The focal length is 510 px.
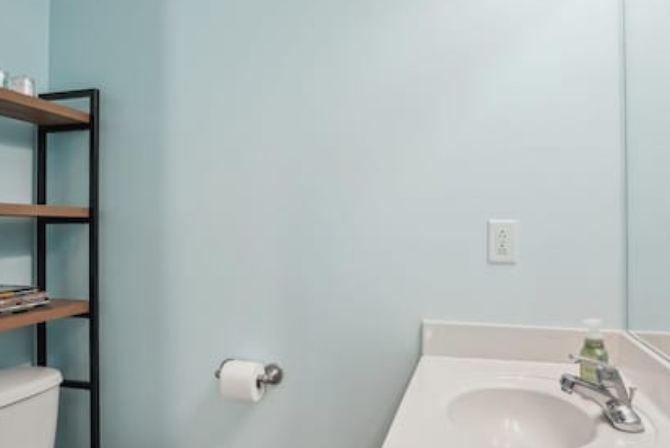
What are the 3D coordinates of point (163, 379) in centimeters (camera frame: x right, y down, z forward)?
(-61, 54, 174)

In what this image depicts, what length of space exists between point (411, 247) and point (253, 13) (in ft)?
3.05

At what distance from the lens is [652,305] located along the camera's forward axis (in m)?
1.28

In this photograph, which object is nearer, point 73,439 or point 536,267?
point 536,267

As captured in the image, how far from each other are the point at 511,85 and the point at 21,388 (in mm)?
1699

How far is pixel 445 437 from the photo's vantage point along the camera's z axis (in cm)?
96

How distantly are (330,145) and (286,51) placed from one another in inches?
13.7

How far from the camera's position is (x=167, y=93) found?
1.76 metres

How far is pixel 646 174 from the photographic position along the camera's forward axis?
1319 millimetres

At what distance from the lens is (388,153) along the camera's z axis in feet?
5.20

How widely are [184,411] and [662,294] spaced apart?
57.3 inches

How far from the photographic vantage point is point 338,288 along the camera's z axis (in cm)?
161

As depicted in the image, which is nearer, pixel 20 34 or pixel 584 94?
pixel 584 94

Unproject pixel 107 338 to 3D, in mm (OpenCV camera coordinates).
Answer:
(-824, 414, 1784)

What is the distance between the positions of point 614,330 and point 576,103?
25.0 inches

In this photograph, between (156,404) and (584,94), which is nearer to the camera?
(584,94)

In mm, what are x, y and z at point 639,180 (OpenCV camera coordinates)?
(775, -109, 1359)

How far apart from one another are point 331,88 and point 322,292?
2.13ft

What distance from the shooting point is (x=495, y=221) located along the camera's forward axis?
1.51 meters

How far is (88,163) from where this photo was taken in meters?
1.82

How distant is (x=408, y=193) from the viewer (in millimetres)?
1568
